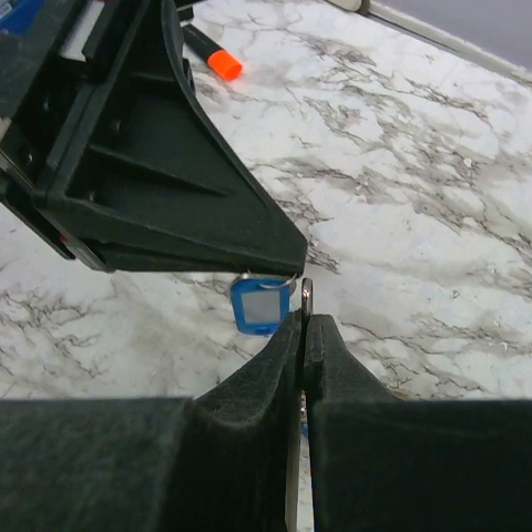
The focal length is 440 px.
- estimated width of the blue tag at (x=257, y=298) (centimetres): 2.1
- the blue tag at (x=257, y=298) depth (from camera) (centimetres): 15.7
